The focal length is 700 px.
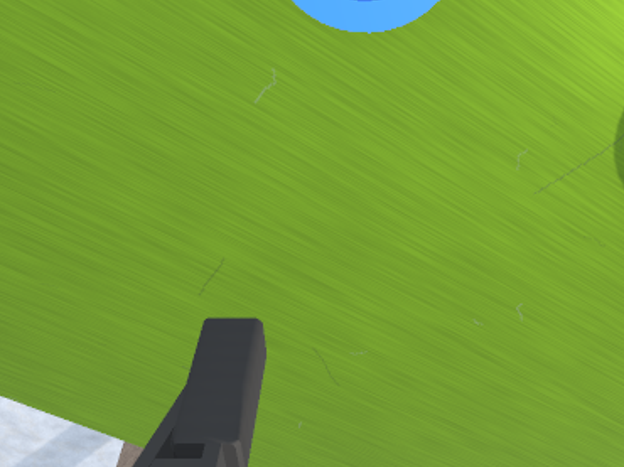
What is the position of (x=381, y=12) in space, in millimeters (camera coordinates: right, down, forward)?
(19, -59, 179)

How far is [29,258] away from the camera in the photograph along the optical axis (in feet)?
0.901

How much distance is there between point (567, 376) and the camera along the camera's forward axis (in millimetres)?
303

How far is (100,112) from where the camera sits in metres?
0.229

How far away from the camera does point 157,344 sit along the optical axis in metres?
0.304

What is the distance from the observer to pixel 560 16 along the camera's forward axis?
196 millimetres

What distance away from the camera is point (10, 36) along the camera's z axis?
0.213 m

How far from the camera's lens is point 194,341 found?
0.301m

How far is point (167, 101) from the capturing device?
0.736 ft

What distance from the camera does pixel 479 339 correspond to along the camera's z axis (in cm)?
29.1
